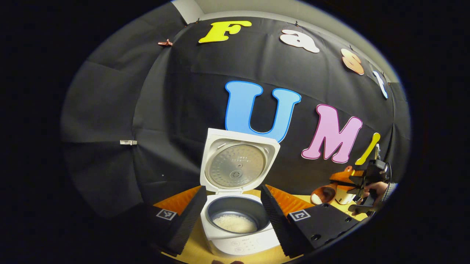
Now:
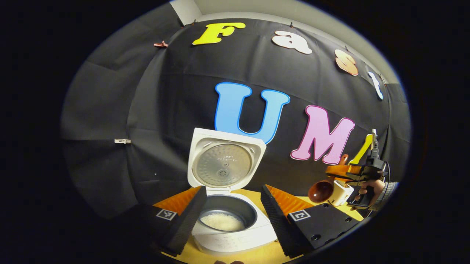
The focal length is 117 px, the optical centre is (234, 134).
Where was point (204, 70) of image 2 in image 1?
[212, 68]
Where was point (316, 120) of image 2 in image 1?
[326, 119]
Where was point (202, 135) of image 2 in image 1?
[217, 135]
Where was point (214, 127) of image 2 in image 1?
[225, 127]
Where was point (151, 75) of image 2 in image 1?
[157, 74]
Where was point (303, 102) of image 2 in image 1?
[314, 101]
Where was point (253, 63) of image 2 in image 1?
[262, 62]
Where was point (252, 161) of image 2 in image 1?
[266, 161]
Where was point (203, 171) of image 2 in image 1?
[216, 172]
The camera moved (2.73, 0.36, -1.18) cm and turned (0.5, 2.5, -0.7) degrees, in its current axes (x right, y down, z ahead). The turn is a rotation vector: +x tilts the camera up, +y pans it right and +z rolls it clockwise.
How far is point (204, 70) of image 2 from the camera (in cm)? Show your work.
Match in image 1: (212, 68)
Lens distortion: too large to triangulate
Estimated depth ~ 48.7 cm
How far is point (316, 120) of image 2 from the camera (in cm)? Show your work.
Match in image 1: (326, 119)
Lens distortion: too large to triangulate
Estimated depth ~ 44.5 cm
